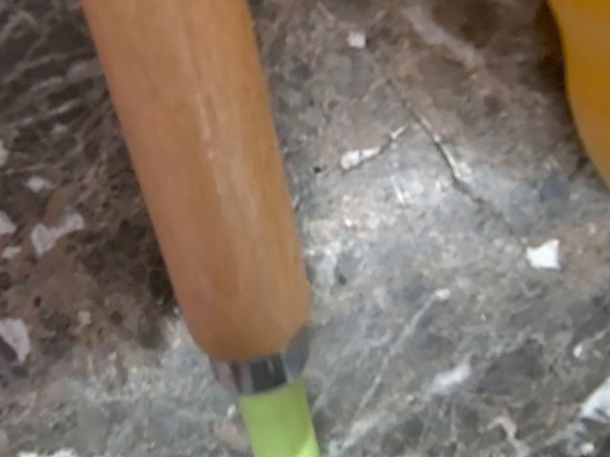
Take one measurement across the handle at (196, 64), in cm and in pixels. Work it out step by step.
Physical size ≈ 2.1 cm
Edges: (107, 84), (256, 51)
Size in the image = sqrt((256 - 107)^2 + (84 - 51)^2) = 153 px
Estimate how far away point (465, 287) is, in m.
0.12
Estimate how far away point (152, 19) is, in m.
0.07
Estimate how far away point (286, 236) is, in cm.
9.2
